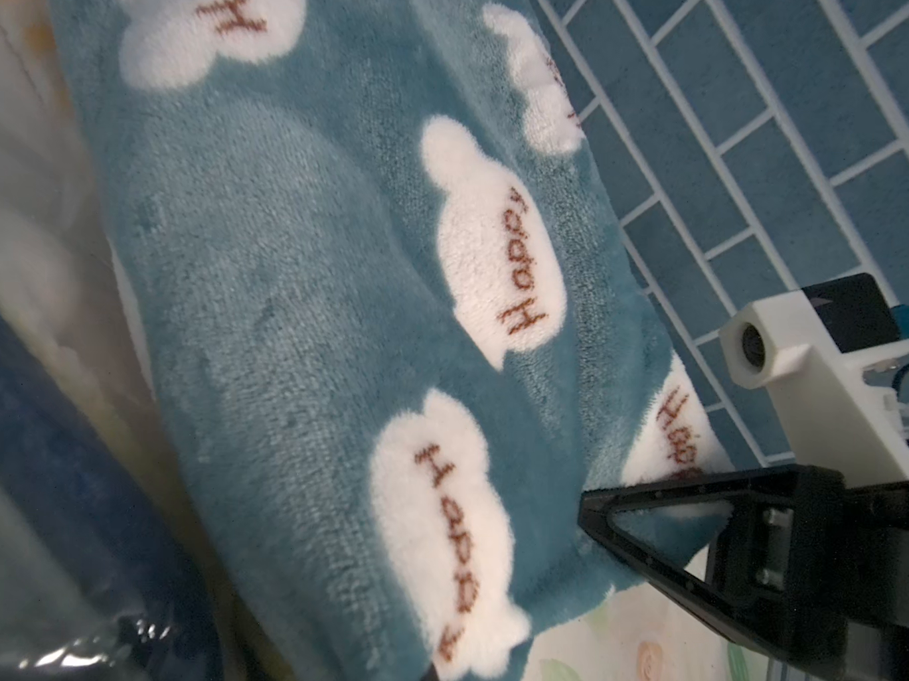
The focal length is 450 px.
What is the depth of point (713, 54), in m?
0.311
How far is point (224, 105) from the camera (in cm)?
11.1
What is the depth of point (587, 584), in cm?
16.5
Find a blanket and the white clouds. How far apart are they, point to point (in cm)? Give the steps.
Blanket: pixel (281, 372), depth: about 9.3 cm
White clouds: pixel (459, 213), depth: about 15.5 cm
Difference in the image plane: about 7.3 cm
Depth difference = 15.5 - 9.3 = 6.2 cm
Total distance = sqrt(difference in the image plane^2 + depth difference^2) = sqrt(7.3^2 + 6.2^2) = 9.6 cm
